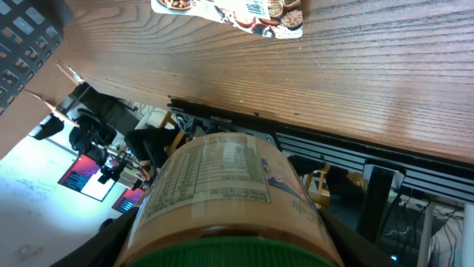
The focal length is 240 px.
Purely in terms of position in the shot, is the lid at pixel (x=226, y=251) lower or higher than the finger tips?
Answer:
Lower
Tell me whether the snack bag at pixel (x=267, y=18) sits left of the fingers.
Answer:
Nope
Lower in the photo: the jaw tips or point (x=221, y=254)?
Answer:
Point (x=221, y=254)
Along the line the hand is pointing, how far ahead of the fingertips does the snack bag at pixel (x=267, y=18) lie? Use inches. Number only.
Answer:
5.8
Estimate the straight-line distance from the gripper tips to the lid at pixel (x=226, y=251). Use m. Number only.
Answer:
0.041
